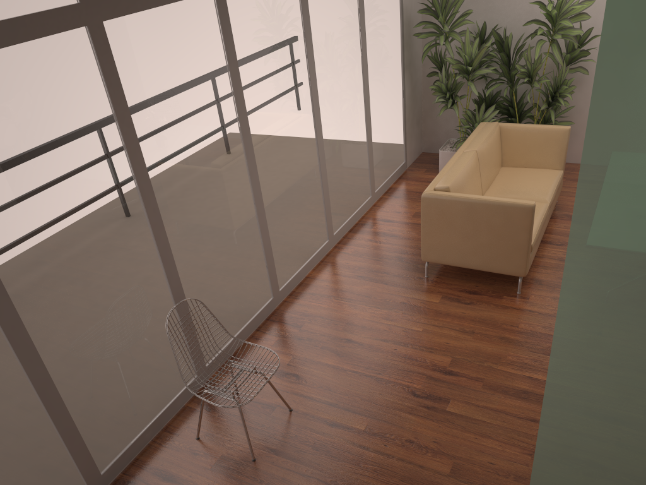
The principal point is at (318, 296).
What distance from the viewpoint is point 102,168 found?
291 centimetres

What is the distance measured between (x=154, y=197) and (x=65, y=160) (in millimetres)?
616

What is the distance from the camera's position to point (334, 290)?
192 inches

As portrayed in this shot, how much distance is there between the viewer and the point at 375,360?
406 cm

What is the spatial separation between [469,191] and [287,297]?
180 cm

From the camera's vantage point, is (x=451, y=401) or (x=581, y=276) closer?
(x=581, y=276)

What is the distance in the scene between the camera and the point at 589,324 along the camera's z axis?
2.08 m

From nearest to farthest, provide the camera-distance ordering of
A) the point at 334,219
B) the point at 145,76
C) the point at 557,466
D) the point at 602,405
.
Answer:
the point at 602,405 < the point at 557,466 < the point at 145,76 < the point at 334,219

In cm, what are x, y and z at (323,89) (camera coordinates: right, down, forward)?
(4, -177, 476)

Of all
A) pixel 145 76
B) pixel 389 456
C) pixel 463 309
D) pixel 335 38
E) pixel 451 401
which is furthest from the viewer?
pixel 335 38

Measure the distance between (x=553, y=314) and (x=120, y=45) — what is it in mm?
3452

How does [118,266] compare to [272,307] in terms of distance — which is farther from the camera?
[272,307]

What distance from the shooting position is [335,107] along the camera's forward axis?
5003mm

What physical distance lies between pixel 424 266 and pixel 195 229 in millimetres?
2247

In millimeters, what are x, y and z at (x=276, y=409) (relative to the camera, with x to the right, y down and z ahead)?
(-291, 762, 3761)

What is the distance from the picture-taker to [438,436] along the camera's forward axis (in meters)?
3.42

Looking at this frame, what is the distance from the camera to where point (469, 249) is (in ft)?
14.8

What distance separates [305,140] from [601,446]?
129 inches

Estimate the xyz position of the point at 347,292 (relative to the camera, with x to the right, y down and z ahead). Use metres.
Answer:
(0.25, -0.03, 4.82)

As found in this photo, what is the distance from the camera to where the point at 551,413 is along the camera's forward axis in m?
2.40

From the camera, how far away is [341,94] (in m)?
5.06

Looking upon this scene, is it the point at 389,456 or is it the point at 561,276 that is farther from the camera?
the point at 561,276

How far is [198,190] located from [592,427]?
103 inches
